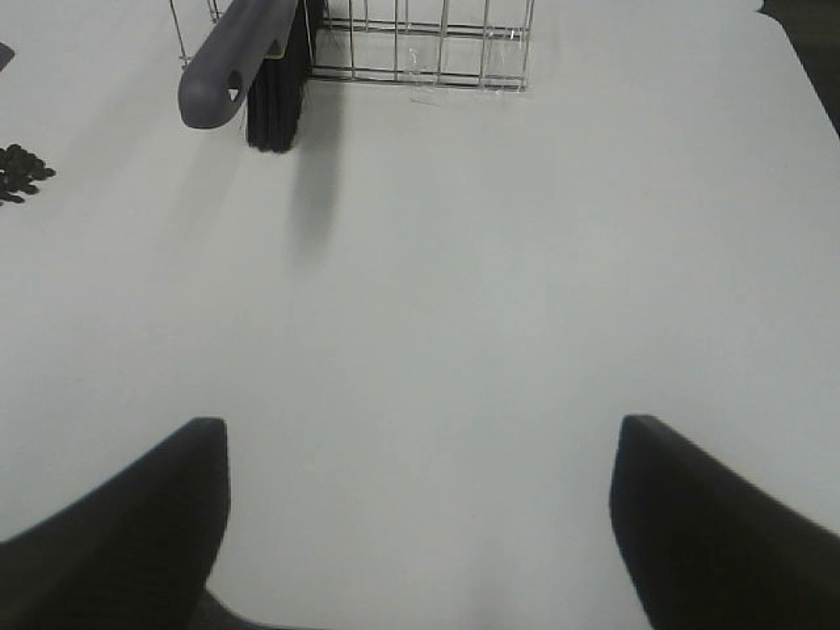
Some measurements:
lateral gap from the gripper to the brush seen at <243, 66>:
9cm left
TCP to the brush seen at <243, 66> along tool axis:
28cm
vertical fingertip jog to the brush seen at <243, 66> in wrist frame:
6cm up
